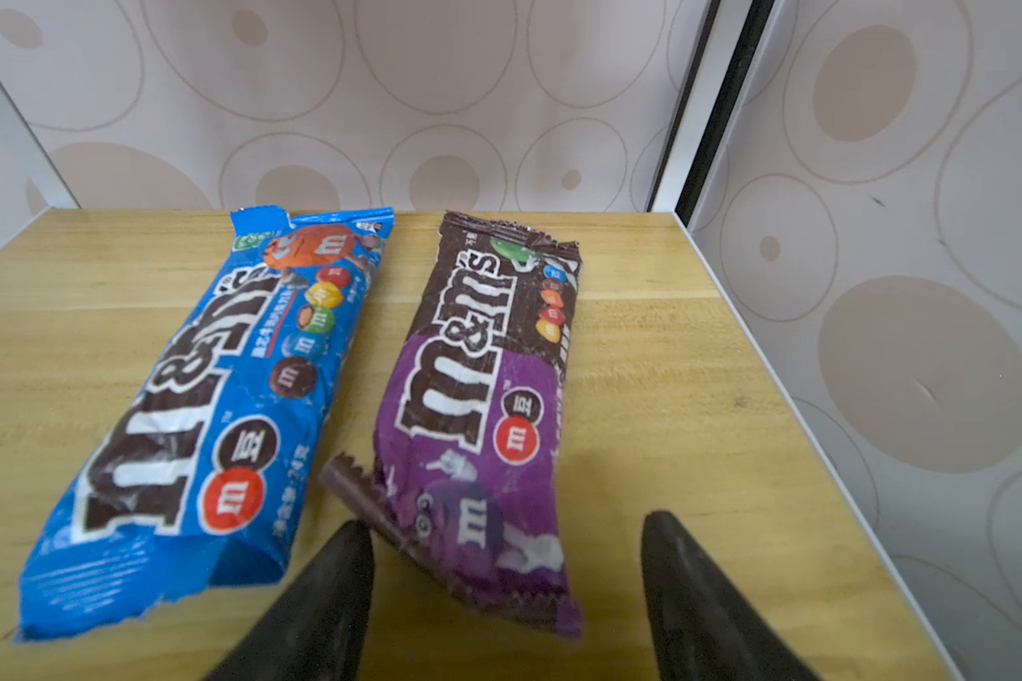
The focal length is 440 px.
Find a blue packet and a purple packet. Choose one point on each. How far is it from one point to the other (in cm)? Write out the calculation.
Blue packet: pixel (179, 509), depth ≈ 9.4 cm
Purple packet: pixel (459, 493), depth ≈ 9.7 cm
Offset in the image plane ≈ 6.0 cm
Depth offset = 9.7 − 9.4 = 0.3 cm
Straight-line distance = √(offset in the image plane² + depth offset²) = √(6.0² + 0.3²) = 6.0 cm
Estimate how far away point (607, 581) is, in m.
0.104
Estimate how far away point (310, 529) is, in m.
0.108
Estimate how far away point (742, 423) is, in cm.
13.6
